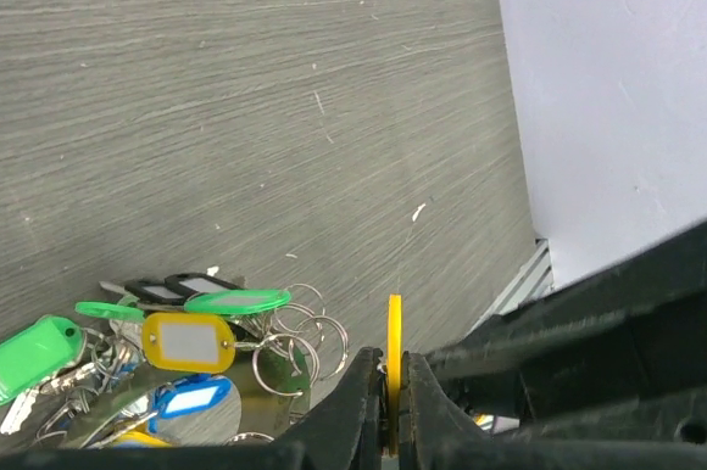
In standard image coordinates, is the x value of the yellow key tag at (185,339) less than half the image width?
Yes.
A vertical partition drawn in the image halfway between the green tag at (42,348) and the yellow key tag at (185,339) splits the picture in two. Which part holds the yellow key tag at (185,339): left or right?
Right.
